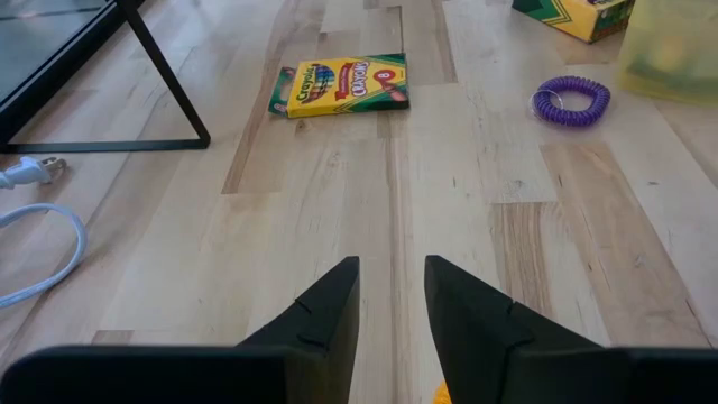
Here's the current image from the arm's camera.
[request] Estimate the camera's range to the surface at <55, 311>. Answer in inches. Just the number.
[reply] 8.3
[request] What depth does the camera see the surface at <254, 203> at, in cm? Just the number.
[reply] 24.4
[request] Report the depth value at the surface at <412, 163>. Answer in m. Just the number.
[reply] 0.250
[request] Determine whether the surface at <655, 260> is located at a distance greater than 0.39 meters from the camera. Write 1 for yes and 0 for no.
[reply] 0
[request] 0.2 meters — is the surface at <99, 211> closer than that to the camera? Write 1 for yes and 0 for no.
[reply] 0
